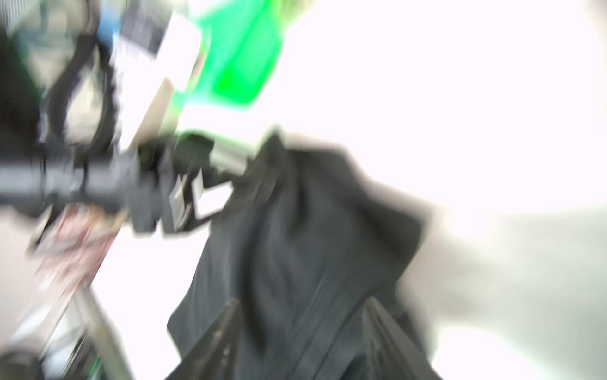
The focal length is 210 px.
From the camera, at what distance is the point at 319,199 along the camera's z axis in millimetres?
216

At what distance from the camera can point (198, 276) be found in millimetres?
256

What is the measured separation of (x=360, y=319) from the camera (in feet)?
0.550

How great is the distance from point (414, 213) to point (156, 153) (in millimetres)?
230

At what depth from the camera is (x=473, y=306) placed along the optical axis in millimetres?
165

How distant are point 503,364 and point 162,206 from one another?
254mm

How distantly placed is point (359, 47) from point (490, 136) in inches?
9.49

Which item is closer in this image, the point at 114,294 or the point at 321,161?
the point at 321,161

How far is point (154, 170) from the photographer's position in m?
0.153

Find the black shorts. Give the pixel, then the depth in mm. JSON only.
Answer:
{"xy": [312, 230], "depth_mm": 200}

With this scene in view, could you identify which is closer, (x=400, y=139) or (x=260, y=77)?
(x=400, y=139)

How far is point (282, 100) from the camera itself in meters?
0.405

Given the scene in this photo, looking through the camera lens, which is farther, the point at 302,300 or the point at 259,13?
the point at 259,13

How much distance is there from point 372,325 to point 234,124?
0.460 m

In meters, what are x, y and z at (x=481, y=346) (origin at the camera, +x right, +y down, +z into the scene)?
(0.130, 0.108, 0.154)

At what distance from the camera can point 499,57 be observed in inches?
9.00

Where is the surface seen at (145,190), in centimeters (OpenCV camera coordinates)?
(-10.7, 0.3, 14.5)

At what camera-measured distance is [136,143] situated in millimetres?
154
